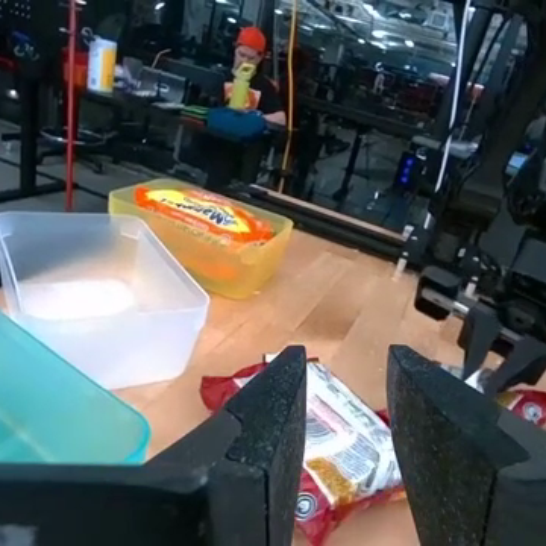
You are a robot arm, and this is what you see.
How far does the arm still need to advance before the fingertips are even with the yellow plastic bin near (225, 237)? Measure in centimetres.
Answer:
About 38.6 cm
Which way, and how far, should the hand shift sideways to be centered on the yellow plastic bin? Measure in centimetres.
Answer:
Left 8.6 cm
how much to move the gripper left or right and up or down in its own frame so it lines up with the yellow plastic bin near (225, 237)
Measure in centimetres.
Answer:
Left 8.6 cm / down 7.6 cm
